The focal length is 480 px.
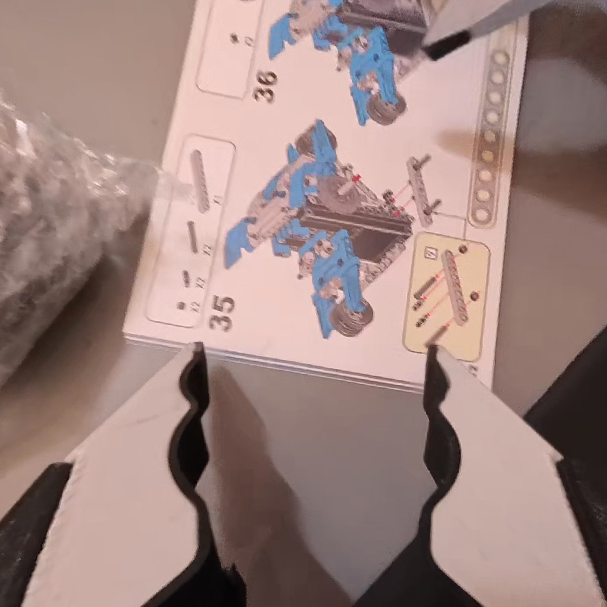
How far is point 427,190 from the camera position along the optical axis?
189 mm

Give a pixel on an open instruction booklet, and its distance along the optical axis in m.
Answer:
[340, 144], 0.194 m

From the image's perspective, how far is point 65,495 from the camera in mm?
79

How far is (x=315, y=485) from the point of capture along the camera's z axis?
0.493 ft

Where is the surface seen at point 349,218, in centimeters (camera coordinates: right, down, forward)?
(1.7, -2.9, 18.4)

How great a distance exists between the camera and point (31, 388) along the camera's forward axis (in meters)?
0.157

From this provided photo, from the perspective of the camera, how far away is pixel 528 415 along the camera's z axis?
0.158 m

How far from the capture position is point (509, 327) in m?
0.173

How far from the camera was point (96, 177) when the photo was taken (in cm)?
14.7

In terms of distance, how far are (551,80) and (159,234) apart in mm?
167

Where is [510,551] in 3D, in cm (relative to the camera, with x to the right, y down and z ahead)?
(3.2, 3.8, 6.6)

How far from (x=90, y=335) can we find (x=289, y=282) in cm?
6.9

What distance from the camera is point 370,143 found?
0.637 ft

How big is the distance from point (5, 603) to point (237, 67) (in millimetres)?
190
